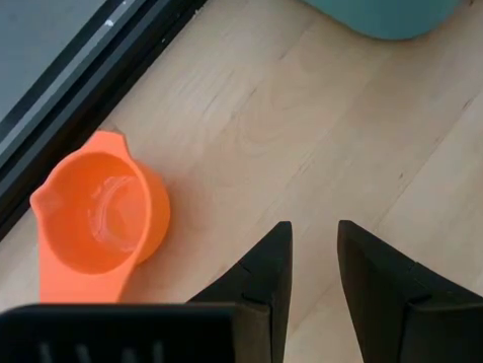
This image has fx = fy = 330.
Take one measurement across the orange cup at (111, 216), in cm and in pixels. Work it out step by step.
True size ≈ 6.3 cm
Edges: (36, 223), (169, 211)
Apparent size = √((169 - 36)² + (223 - 211)²) = 134 px
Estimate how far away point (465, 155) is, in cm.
15.2
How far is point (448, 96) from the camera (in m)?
0.159
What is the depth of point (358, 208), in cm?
15.5
